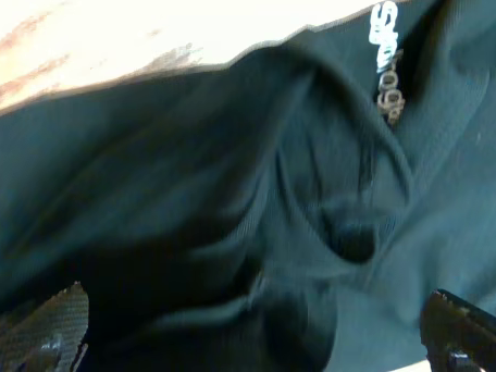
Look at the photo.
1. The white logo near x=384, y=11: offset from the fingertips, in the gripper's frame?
59 mm right, 70 mm up and 106 mm forward
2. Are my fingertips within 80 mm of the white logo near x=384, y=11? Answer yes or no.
No
